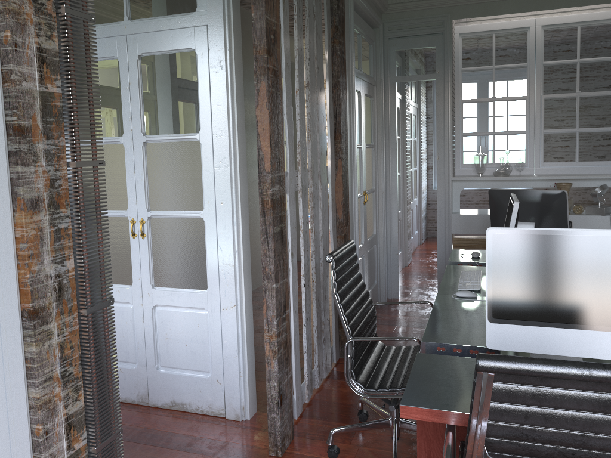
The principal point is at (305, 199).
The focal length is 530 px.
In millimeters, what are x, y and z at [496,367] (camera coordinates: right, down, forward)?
(430, 379, 1191)

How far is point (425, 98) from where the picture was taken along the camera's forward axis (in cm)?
857

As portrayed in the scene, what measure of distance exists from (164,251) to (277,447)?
123 centimetres

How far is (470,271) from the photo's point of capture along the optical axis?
3.19 metres

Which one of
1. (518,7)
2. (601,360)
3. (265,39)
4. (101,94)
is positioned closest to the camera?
(601,360)

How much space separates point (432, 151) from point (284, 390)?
6.68 metres

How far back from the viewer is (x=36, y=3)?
51.1 inches

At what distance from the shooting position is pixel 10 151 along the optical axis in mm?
1257

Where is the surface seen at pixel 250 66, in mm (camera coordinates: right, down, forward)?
(-594, -1432, 5687)

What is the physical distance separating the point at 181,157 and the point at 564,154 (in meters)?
3.75

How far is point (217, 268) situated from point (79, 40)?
1713 mm

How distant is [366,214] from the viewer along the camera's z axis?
15.1 feet

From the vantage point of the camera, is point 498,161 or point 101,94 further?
point 498,161

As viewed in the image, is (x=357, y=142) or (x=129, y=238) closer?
(x=129, y=238)

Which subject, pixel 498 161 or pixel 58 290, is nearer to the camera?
pixel 58 290

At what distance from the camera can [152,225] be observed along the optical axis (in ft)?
10.0

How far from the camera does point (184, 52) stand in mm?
2882

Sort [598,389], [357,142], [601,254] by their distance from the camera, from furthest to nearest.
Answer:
[357,142] → [601,254] → [598,389]

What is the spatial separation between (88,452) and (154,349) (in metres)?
1.68

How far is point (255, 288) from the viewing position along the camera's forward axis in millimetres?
5823

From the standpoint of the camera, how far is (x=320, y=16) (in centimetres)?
335

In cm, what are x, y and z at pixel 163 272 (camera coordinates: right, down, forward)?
(-82, 42, 306)

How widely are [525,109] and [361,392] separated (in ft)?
12.1
